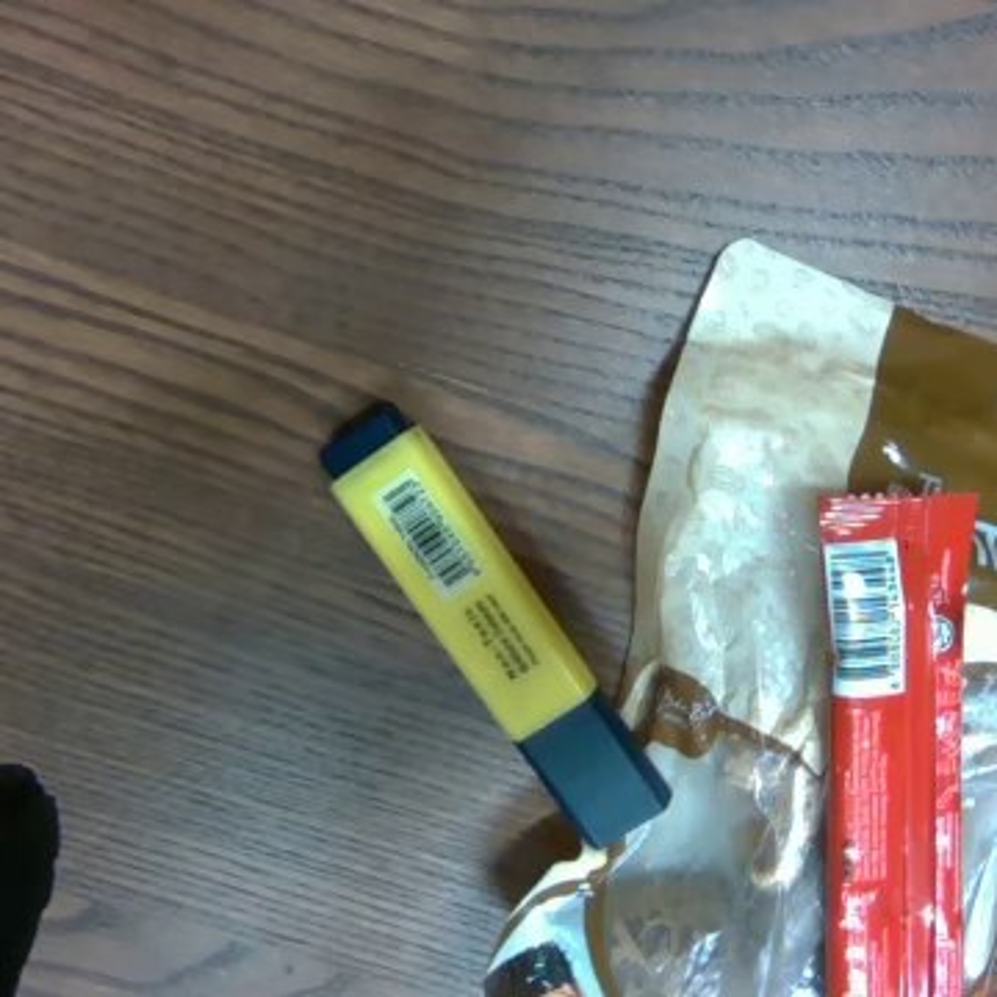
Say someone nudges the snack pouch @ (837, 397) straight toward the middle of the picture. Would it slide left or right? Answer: left
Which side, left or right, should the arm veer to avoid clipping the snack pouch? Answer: left
